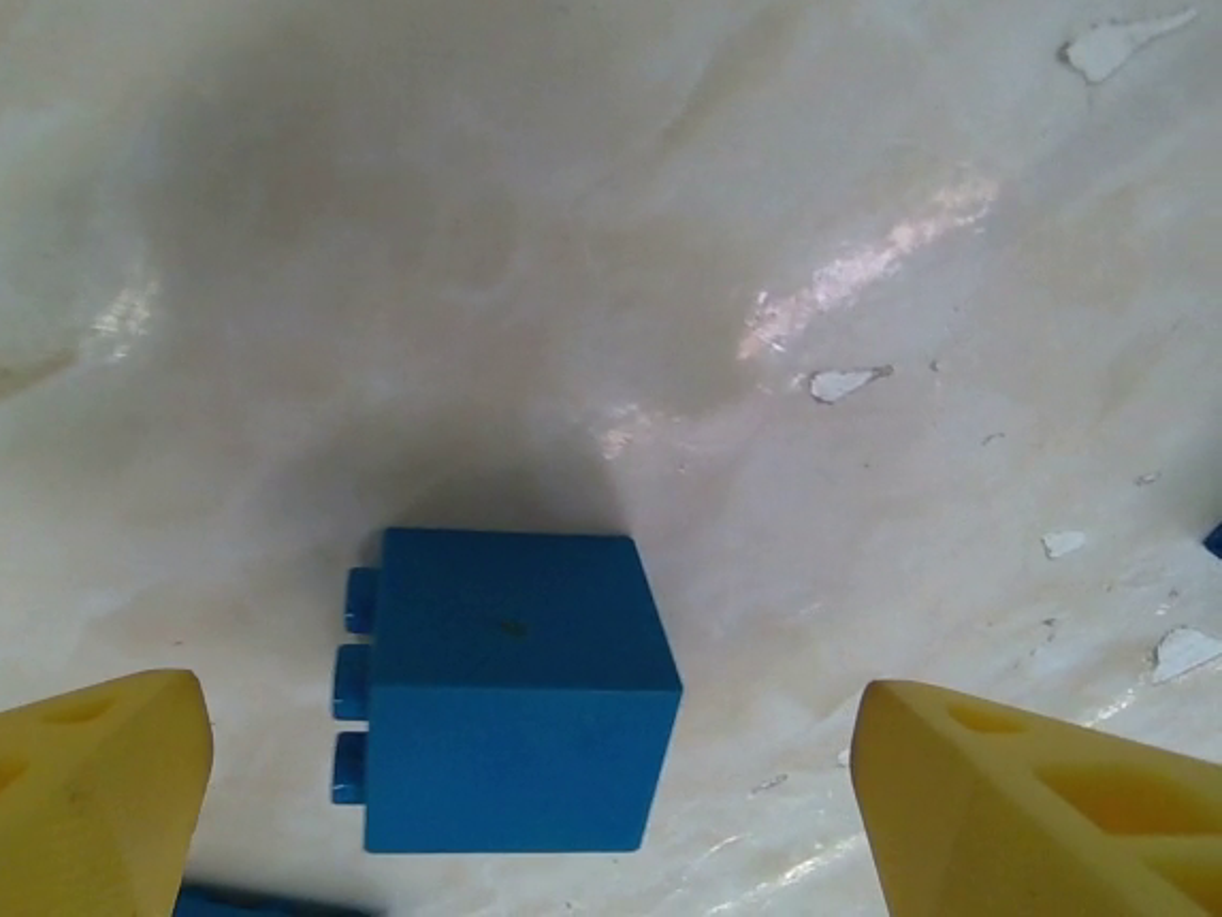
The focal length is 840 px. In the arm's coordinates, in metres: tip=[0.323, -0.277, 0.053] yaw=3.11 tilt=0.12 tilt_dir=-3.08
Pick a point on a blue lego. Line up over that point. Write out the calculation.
Blue lego: pixel (512, 687)
Going straight down, the gripper lands at: (522, 652)
Error right in the image ≈ -0.001 m
Error up in the image ≈ -0.001 m
Image right, in the arm's axes = (cos(yaw), sin(yaw)) = (cos(3.11), sin(3.11)) = (-1.000, 0.032)
Image up, in the arm's axes = (-sin(yaw), cos(yaw)) = (-0.032, -1.000)
Move = error right * image right + error up * image up = -0.001 * (-1.000, 0.032) + (-0.001) * (-0.032, -1.000) = (0.001, 0.001) m
New position = tip + move = (0.323, -0.277) + (0.001, 0.001) = (0.324, -0.276) m
Distance to move = sqrt(0.001^2 + 0.001^2) = 0.001 m
Lined up to begin with (within 0.02 m)? 0.001 < 0.02, so yes
